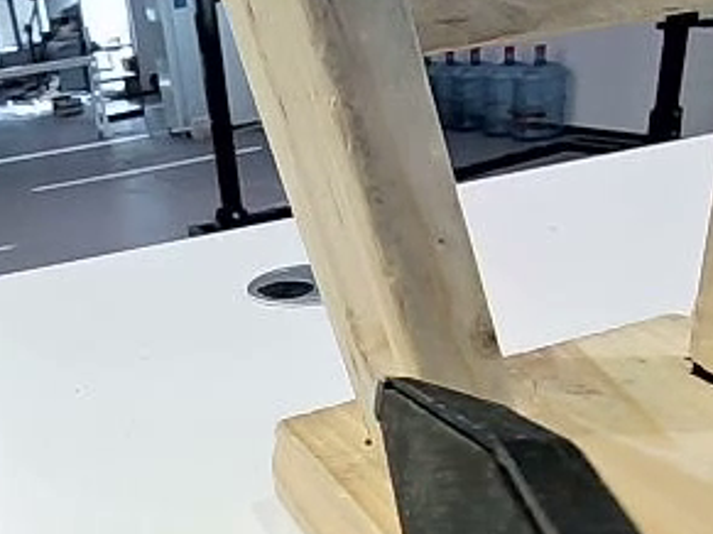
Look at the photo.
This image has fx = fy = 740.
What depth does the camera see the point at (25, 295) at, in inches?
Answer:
15.6
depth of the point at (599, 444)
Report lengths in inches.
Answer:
7.4
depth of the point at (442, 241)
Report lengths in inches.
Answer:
5.4
